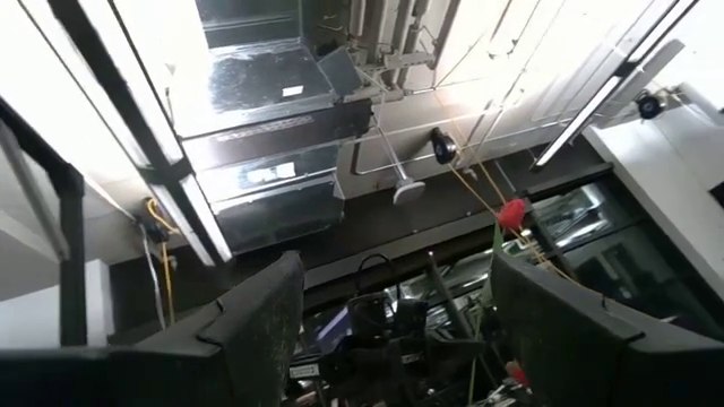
Which would the camera see as farther away: point (334, 204) or point (587, 357)? Use a full sentence.

Of point (334, 204) and point (587, 357), the more remote from the camera is point (334, 204).

Range to point (299, 192)? Report lengths in m. Use a full sentence.

The range from the camera to point (299, 192) is 2.96 m.

From the camera, how far is point (684, 115)? Report lengths in m. Use a full sentence.

Relative to the camera, point (684, 115) sits at a depth of 4.98 m.

Give the depth of point (575, 19) relative to the camera. Report lengths in m. Use a full sentence.

From the viewpoint of this photo, point (575, 19) is 2.97 m away.

From where this photo was taken, how far away is point (42, 287)? Report lengths in m. Use a full sentence.

The camera's distance to point (42, 287) comes out to 3.07 m.

